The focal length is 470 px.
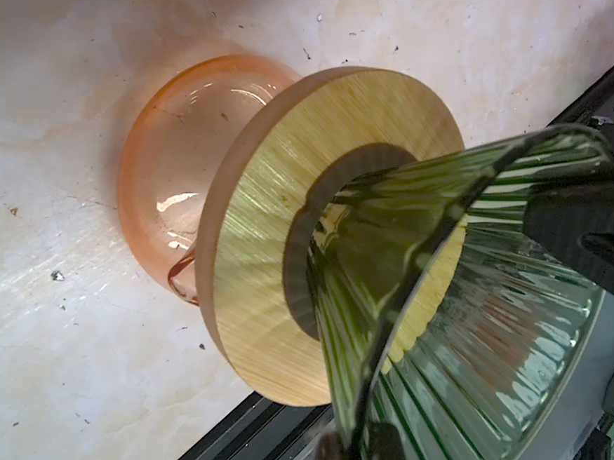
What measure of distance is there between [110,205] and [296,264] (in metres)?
0.105

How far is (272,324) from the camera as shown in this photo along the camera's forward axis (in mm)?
133

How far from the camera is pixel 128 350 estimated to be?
0.738ft

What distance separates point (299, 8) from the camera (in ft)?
0.703

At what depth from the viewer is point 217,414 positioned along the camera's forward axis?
0.875ft

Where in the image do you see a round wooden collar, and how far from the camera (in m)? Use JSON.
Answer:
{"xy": [252, 243], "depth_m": 0.122}

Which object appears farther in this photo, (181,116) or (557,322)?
(181,116)

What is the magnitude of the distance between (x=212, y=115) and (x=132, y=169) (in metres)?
0.038

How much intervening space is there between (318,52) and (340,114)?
11.6cm

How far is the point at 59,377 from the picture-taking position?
212mm

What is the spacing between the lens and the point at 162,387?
9.52 inches

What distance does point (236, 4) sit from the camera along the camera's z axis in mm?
199

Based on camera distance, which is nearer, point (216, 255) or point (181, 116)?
point (216, 255)

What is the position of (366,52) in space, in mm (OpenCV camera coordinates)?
(32, -89, 244)

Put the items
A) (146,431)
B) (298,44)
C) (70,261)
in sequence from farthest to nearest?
1. (146,431)
2. (298,44)
3. (70,261)

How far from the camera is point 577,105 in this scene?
38.1 centimetres

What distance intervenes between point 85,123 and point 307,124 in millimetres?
105

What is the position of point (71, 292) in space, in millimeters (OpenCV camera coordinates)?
(-94, 22, 202)
